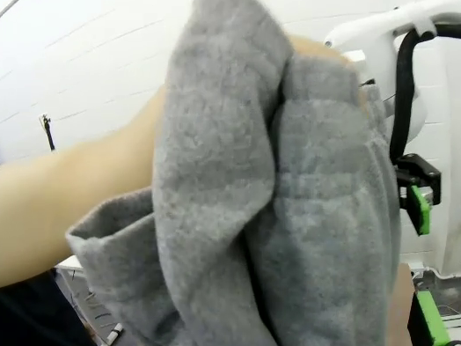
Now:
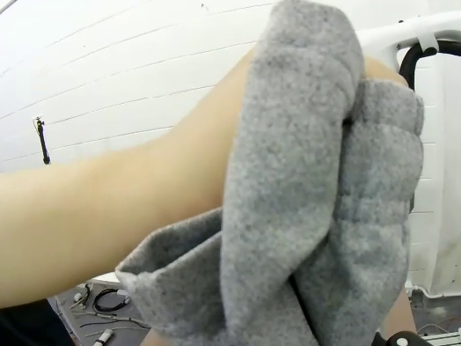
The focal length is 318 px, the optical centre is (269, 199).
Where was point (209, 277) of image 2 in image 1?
moved
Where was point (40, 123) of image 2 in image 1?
[47, 121]
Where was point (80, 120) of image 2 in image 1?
[86, 114]
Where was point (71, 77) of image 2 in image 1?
[75, 74]
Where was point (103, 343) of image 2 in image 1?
[118, 333]
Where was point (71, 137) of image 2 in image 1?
[78, 132]
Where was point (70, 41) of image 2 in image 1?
[72, 38]
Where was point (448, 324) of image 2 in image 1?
[460, 305]
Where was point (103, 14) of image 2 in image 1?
[102, 9]
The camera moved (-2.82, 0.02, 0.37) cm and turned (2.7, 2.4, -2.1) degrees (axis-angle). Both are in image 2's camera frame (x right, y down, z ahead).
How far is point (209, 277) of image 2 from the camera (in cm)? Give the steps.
Same point in image 1: it moved, so can't triangulate
Depth ≈ 7.9 cm
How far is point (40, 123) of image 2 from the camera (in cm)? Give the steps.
Same point in image 1: (47, 121)
Lens distortion: too large to triangulate
Depth ≈ 141.3 cm
